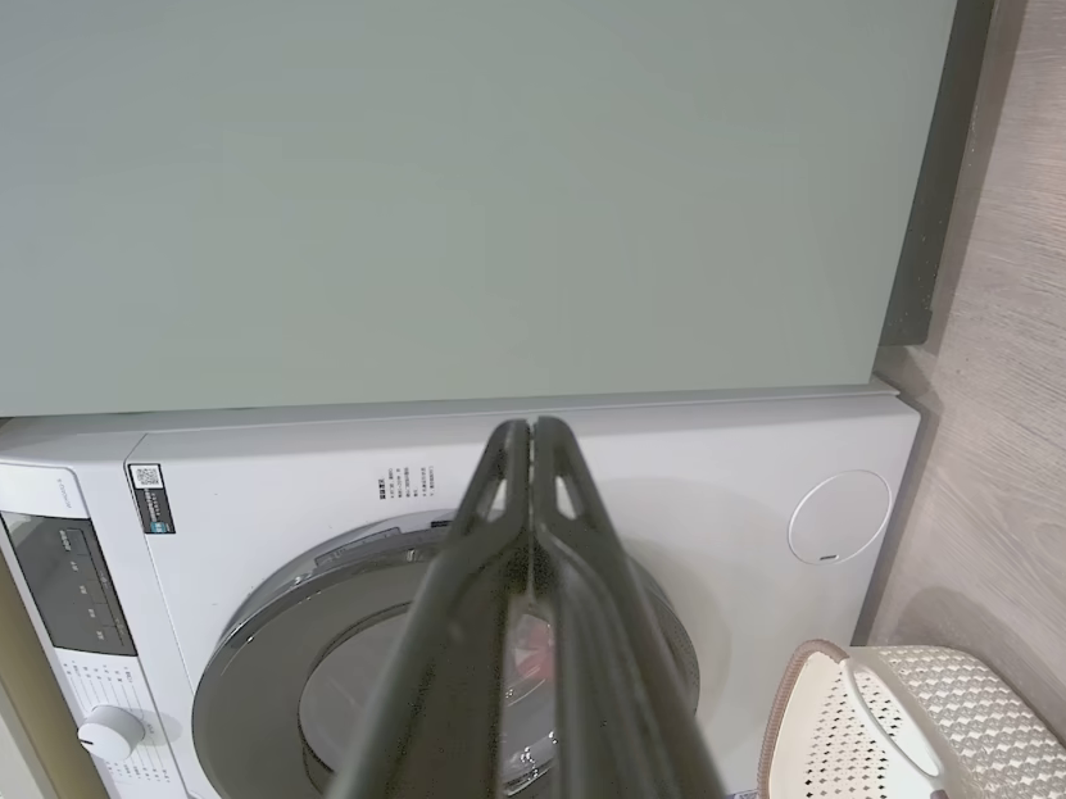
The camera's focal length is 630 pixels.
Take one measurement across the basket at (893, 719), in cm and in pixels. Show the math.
Actual size ≈ 24.4 cm
Opposite edges: (770, 719), (1039, 719)
Apparent size = 1039 − 770 = 269 px
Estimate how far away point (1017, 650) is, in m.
0.544
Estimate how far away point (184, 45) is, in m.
0.413
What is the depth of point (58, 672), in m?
0.599
